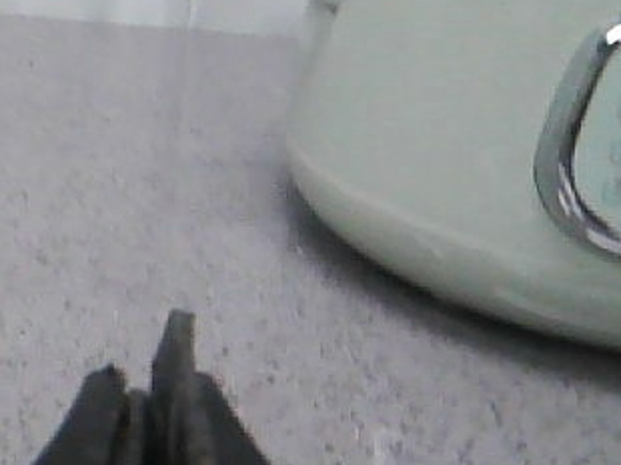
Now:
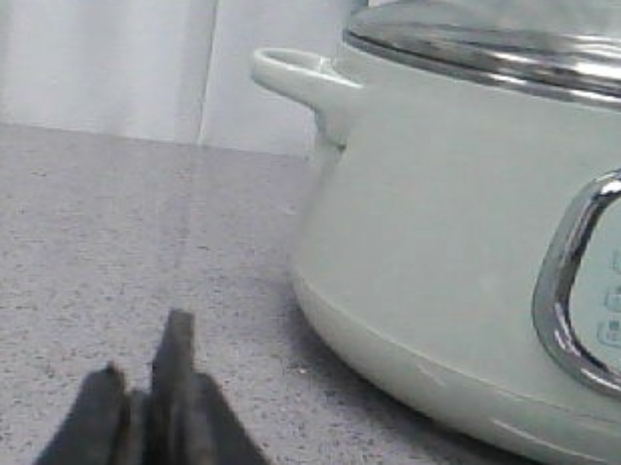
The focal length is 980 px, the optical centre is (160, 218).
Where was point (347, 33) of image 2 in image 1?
out of view
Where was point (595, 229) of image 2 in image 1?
[601, 80]
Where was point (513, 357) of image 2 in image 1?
[515, 223]
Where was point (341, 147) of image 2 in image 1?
[334, 8]
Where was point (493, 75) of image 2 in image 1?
out of view
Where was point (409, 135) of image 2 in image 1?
out of view
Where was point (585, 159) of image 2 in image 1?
[591, 3]
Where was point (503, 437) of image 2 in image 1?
[505, 305]
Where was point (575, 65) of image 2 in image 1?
out of view
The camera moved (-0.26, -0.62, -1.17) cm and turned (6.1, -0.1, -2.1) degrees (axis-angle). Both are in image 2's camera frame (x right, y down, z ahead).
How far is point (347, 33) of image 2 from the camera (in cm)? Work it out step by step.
Match in image 1: out of view, so can't triangulate
Estimated depth ≈ 39.0 cm
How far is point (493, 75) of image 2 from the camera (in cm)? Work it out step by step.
Match in image 1: out of view, so can't triangulate
Estimated depth ≈ 31.6 cm
